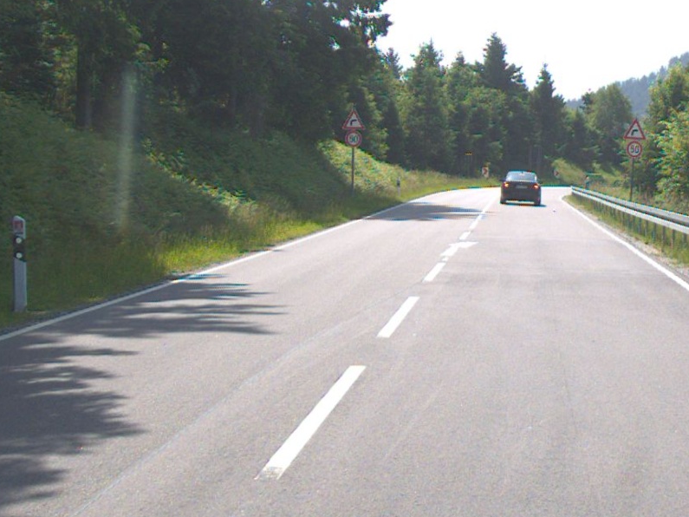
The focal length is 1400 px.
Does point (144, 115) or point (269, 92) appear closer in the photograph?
point (144, 115)

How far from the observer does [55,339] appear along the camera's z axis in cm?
1345

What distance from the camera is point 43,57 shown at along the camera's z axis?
136 ft

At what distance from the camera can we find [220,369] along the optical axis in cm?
1088

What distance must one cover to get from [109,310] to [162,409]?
6.97m

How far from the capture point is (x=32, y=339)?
1348cm

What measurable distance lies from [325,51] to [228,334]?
169 feet

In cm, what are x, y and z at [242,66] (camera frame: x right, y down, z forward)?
(-368, -663, 5144)

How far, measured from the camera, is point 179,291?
1843 centimetres

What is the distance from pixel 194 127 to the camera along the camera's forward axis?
49580 mm

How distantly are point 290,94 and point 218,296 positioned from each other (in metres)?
46.2

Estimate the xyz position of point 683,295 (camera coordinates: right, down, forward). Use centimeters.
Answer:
(425, 45, 1730)

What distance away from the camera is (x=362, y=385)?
9985mm

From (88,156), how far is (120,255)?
825cm

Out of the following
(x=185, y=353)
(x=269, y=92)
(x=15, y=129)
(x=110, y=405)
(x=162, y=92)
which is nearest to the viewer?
(x=110, y=405)

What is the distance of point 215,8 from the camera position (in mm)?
50322

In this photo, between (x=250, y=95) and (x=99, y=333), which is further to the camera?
(x=250, y=95)

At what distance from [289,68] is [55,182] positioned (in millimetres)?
28432

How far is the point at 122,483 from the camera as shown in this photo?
275 inches

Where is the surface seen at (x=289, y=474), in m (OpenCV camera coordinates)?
(-0.27, 1.02, 7.16)

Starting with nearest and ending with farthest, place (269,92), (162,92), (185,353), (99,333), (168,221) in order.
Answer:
(185,353), (99,333), (168,221), (162,92), (269,92)

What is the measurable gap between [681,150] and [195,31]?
20.8 meters

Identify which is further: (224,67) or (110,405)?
(224,67)
